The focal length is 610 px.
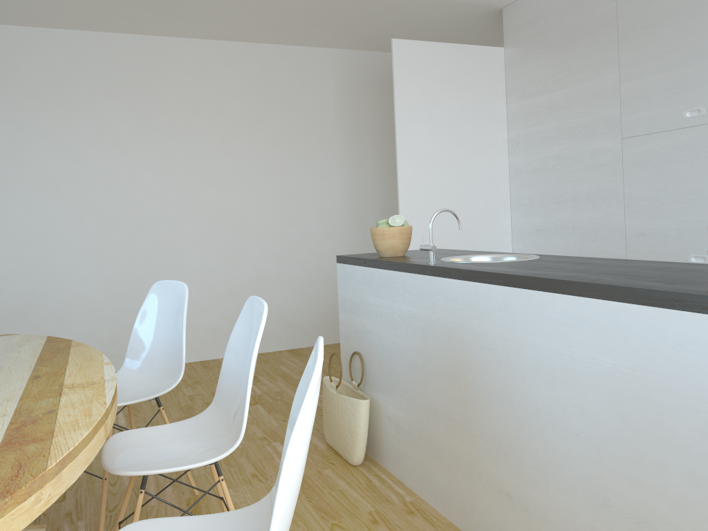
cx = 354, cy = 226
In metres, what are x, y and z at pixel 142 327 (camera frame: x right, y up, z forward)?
(-0.96, -0.46, 2.79)

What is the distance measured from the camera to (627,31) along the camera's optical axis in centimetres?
363

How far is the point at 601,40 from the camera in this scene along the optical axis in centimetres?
382

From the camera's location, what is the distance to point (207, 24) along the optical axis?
15.7ft

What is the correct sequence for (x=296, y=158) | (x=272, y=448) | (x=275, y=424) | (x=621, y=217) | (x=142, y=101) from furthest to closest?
(x=296, y=158)
(x=142, y=101)
(x=621, y=217)
(x=275, y=424)
(x=272, y=448)

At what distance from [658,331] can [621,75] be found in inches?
108

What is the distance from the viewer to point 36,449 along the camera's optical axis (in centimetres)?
118

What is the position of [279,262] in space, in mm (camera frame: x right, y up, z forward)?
(-656, -314, 5404)

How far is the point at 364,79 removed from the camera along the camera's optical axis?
5.73 metres

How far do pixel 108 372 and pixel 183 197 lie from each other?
344 cm

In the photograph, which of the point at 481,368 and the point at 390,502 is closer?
the point at 481,368

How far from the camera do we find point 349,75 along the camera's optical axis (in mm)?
5676

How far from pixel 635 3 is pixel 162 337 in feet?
10.5

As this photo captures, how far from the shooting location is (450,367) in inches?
87.4

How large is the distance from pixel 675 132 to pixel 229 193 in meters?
3.40

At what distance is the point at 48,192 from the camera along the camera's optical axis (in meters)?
4.70

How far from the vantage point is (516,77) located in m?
4.59

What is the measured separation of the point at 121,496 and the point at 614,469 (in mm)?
2040

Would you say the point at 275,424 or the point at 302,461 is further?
the point at 275,424

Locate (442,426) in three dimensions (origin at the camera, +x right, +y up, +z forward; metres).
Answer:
(0.33, -0.75, 2.29)

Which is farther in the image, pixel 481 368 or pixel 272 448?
pixel 272 448

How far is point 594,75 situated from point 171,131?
3.26 m

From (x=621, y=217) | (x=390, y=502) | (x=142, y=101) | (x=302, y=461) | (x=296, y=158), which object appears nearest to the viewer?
(x=302, y=461)
